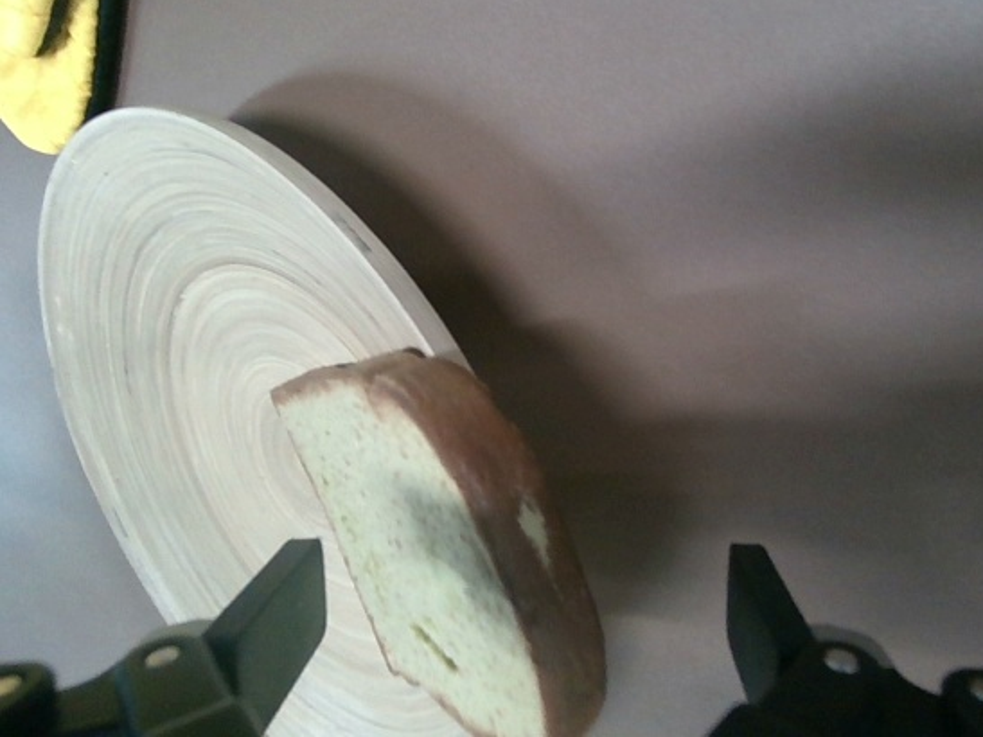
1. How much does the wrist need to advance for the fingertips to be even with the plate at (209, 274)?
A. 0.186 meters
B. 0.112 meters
B
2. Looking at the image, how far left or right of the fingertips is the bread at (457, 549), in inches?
left by 0.7 inches
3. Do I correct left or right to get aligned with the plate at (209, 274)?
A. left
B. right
A
